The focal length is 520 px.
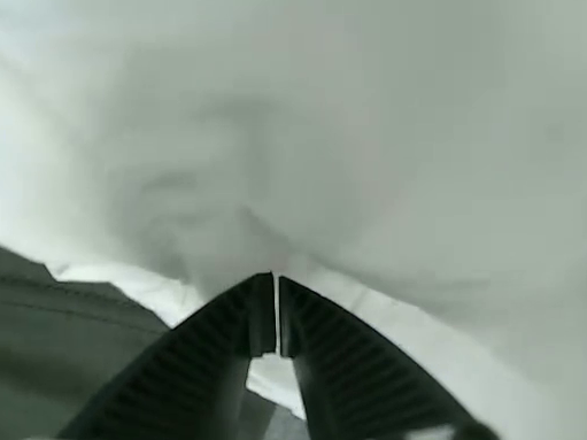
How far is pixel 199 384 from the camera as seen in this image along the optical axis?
108 mm

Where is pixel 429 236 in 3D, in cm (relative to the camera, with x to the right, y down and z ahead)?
(3.6, 0.4, 13.7)

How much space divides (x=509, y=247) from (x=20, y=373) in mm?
140

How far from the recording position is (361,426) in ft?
0.32

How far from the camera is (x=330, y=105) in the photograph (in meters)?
0.13

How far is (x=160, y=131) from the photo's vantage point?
0.466 feet

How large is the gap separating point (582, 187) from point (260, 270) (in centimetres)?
8.9

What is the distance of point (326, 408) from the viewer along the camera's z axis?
0.10m

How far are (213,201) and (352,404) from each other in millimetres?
71

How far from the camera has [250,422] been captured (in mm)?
155

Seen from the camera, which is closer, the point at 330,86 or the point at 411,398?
the point at 411,398

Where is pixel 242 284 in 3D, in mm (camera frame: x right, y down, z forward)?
(-14, 18, 143)

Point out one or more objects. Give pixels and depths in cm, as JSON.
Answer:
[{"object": "white fabric", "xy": [318, 118], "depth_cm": 13.0}]

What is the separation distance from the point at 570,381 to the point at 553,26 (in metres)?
0.10

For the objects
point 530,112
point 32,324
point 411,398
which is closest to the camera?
point 411,398

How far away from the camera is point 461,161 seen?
12.8cm

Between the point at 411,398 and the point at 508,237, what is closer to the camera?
the point at 411,398

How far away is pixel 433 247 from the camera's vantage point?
13.8 cm
